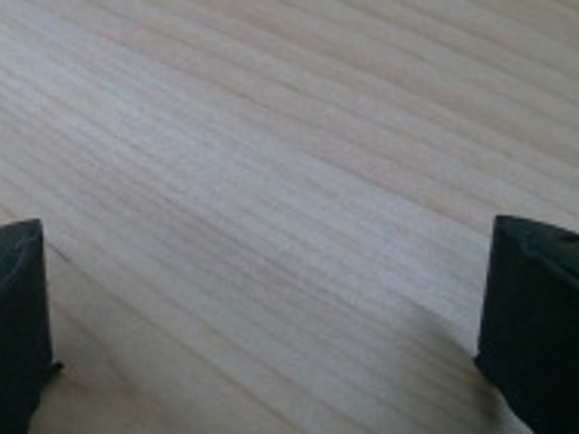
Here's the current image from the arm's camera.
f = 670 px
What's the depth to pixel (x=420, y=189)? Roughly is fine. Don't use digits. Five inches.
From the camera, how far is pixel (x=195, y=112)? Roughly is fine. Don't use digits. Five inches.
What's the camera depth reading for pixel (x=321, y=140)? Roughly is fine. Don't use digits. Five inches.
